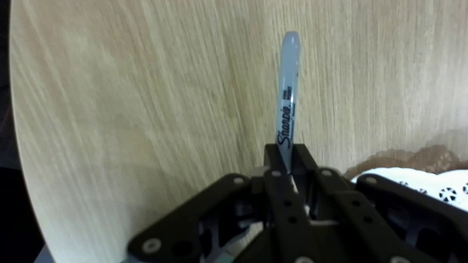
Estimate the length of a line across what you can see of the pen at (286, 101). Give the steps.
True size ≈ 1.0 cm
Endpoints: (278, 101), (295, 103)
Size in pixels = √((295 - 278)² + (103 - 101)²) = 17 px
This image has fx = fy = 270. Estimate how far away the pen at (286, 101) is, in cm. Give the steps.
Depth = focal length × true size / size in pixels = 270 × 1.0 / 17 = 15.9 cm
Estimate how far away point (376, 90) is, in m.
0.19
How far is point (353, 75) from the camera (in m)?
0.19
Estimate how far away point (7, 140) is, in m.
1.00
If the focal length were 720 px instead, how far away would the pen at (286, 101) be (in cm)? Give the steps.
Depth = focal length × true size / size in pixels = 720 × 1.0 / 17 = 42.4 cm
